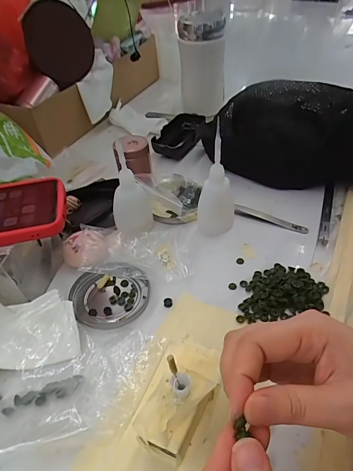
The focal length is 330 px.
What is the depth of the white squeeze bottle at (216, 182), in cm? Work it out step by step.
Opposite edges: (217, 116), (217, 236)
Actual size ≈ 13.2 cm
Size in the image = 236 − 116 = 120 px
Depth = focal length × actual size / size in the image = 330 × 13.2 / 120 = 36.3 cm
